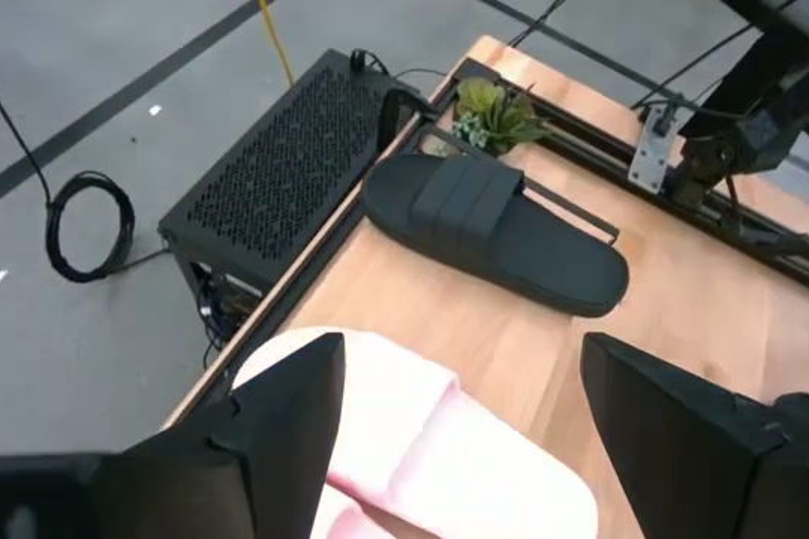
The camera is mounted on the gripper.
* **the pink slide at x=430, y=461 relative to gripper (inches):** 0.3 left / 6.3 down / 5.8 forward
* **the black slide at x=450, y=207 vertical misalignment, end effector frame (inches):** 1.0 down
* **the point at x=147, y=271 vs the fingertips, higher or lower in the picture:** higher
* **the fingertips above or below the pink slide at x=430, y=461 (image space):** above
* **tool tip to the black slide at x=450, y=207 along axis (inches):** 11.1
